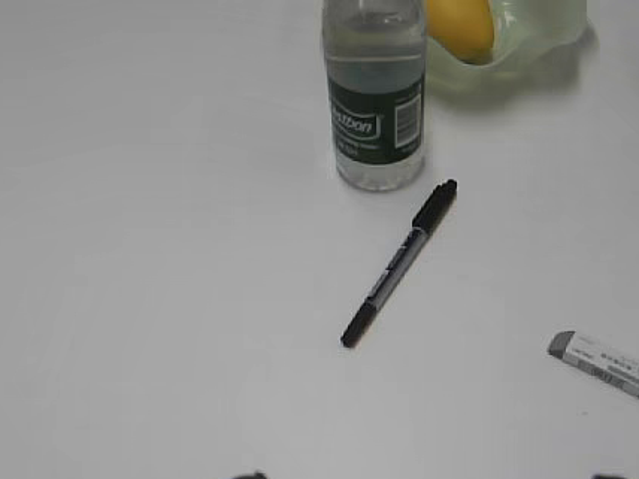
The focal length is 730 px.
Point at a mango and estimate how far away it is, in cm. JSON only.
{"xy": [460, 23], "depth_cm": 51.4}
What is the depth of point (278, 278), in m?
0.43
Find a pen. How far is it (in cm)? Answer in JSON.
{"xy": [436, 205], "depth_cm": 46.0}
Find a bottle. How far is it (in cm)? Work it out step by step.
Position in the image: (373, 38)
Edges: (330, 95), (423, 95)
Span in pixels = 423 - 330 = 93 px
Real span ≈ 5.4 cm
Depth = focal length * real span / span in pixels = 730 * 5.4 / 93 = 42.4 cm
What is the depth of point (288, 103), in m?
0.53
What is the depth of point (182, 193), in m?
0.47
